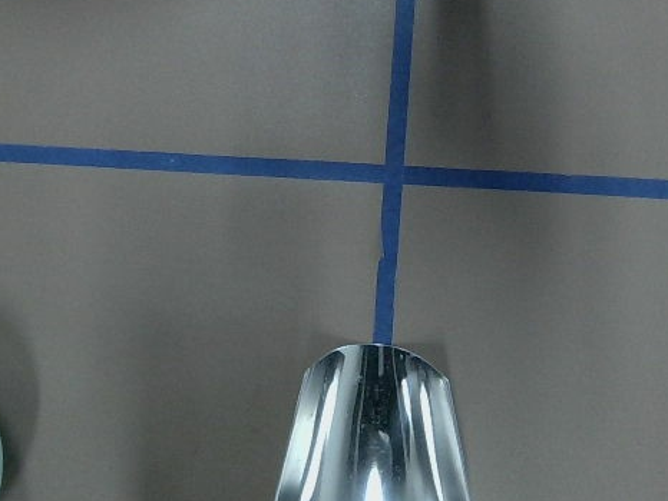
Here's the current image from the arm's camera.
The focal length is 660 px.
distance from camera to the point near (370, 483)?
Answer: 31.5 cm
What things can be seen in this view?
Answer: A grey surface, blue lines, a shiny metal object, and a sliver of something teal at the left edge
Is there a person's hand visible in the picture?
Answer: No, there is no hand visible in the picture.
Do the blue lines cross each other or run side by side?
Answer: The blue lines cross each other.
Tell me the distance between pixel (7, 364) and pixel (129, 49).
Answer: 18.5 cm
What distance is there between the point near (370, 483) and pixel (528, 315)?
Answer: 11.8 cm
